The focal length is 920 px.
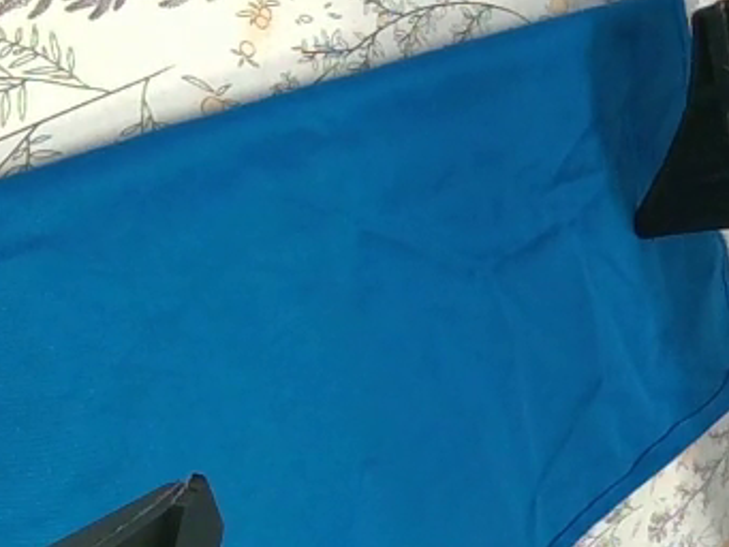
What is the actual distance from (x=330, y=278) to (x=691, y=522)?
28.3 centimetres

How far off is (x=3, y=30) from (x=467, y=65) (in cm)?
18.8

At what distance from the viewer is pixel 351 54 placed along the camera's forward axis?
37.6 centimetres

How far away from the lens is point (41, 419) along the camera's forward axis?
28.6 centimetres

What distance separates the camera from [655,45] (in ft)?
1.638

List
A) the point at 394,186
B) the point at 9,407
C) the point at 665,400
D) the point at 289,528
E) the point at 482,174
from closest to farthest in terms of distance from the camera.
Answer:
the point at 9,407
the point at 289,528
the point at 394,186
the point at 482,174
the point at 665,400

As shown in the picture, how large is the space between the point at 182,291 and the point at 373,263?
8.2 centimetres

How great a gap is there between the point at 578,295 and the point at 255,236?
0.182m

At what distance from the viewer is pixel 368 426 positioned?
0.360 meters

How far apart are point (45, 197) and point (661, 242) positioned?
32.7 centimetres

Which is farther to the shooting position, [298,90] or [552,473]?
[552,473]

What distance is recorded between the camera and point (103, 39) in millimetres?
314

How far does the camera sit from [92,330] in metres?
0.299

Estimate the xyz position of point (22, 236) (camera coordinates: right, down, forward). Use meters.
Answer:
(-0.099, -0.010, 0.288)

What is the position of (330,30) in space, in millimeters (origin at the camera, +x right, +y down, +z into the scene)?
(-12, -92, 370)

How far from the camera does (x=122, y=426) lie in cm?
30.1

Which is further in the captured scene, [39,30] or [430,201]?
[430,201]

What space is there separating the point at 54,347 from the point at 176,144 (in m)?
0.078

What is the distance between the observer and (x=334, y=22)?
372 millimetres

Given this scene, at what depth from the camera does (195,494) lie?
0.141 metres

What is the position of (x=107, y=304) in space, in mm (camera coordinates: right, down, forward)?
(-79, 11, 302)

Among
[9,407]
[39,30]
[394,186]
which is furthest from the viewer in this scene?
[394,186]

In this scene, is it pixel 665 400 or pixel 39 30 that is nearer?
pixel 39 30
